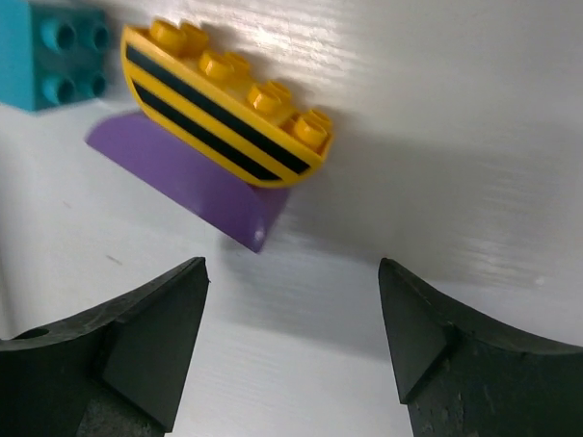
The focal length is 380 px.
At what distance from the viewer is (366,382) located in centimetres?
17.7

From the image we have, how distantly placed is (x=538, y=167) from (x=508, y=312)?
0.196 feet

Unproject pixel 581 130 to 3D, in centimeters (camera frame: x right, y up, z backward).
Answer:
(9.1, 2.8, -11.4)

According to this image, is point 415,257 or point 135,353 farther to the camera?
point 415,257

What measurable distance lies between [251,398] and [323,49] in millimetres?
171

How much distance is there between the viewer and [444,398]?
76 mm

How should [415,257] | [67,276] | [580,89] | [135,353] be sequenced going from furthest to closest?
1. [67,276]
2. [415,257]
3. [580,89]
4. [135,353]

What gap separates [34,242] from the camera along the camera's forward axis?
0.594ft

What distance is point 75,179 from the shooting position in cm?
16.1

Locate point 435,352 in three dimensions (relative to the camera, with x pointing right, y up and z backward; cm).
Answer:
(3.1, -2.9, -8.1)

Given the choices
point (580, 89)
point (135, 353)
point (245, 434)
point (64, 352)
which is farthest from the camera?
point (245, 434)

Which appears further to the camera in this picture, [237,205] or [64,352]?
[237,205]

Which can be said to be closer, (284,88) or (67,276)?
(284,88)

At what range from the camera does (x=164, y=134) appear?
0.110 metres

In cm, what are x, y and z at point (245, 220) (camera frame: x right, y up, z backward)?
(-1.4, -0.1, -11.6)

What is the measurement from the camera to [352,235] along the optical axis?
0.146 m

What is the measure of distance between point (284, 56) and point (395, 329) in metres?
0.095

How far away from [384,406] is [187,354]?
0.352 ft

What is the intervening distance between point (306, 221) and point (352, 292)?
36mm

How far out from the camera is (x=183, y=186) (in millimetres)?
115

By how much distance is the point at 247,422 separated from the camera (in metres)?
0.207

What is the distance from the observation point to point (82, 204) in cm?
16.6
